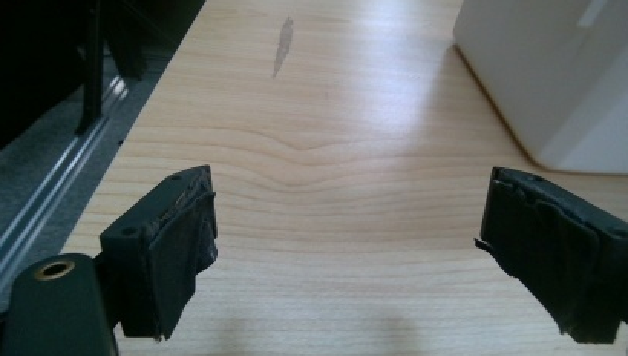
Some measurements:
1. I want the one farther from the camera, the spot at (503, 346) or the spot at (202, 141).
spot at (202, 141)
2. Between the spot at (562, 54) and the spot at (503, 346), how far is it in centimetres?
13.8
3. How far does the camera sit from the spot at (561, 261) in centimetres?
7.4
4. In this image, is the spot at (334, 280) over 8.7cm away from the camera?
Yes.
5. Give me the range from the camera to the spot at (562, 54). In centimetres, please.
16.0
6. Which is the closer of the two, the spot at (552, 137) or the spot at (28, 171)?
spot at (552, 137)
